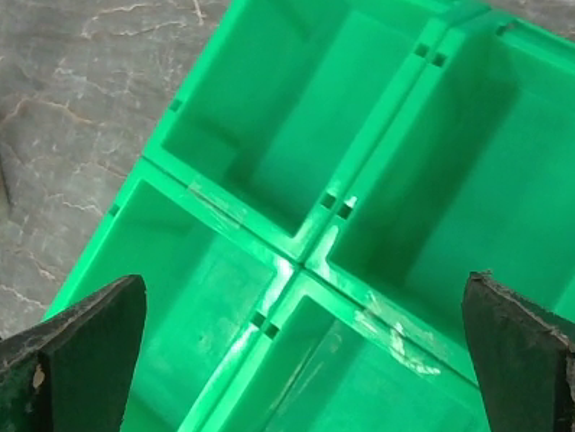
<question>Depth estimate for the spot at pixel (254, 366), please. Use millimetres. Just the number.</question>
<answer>285</answer>
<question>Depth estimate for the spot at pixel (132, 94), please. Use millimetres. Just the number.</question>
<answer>442</answer>
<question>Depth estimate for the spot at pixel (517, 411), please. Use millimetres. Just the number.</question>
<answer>111</answer>
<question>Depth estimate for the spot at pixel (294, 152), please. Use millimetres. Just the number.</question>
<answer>380</answer>
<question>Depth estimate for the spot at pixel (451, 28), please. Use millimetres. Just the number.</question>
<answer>277</answer>
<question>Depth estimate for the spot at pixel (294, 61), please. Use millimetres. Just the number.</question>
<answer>378</answer>
